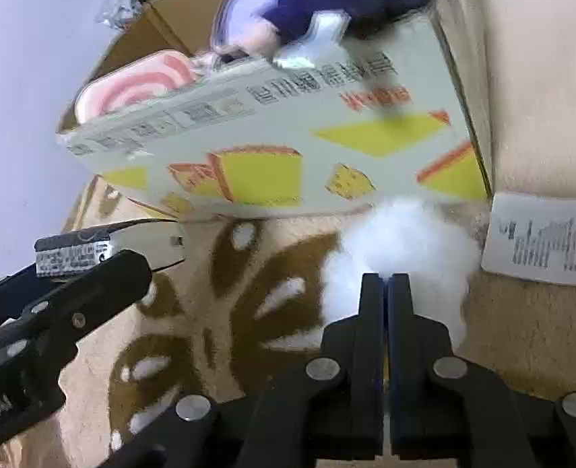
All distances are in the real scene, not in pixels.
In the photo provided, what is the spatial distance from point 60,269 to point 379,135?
14.9 cm

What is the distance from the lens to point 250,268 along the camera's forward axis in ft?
0.84

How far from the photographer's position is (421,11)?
0.10 meters

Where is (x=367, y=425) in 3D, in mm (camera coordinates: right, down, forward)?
(13, 37, 72)

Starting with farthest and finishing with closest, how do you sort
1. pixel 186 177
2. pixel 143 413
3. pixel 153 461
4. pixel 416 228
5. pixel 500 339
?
pixel 143 413 → pixel 186 177 → pixel 416 228 → pixel 500 339 → pixel 153 461

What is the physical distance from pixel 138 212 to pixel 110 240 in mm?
210

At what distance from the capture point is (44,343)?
10.8cm

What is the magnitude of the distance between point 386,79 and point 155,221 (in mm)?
107

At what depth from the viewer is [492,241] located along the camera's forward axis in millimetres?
179

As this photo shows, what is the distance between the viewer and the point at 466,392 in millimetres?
69

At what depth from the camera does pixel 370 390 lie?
3.13 inches

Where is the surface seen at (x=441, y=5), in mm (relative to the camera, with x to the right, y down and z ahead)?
(45, -71, 108)

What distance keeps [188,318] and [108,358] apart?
100 mm

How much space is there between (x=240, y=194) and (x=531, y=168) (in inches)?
6.23

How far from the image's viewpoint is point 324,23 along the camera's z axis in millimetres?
105

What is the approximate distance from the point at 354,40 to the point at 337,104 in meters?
0.03

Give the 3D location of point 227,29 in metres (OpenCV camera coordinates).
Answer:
(-0.026, -0.076, 0.144)

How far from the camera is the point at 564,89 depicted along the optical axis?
18.4 cm

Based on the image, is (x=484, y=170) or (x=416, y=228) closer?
(x=484, y=170)

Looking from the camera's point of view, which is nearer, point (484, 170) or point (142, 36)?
point (484, 170)

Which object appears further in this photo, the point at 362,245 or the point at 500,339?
the point at 362,245

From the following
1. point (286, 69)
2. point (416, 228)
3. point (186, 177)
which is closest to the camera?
point (286, 69)

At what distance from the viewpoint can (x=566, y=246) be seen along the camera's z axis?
0.515ft
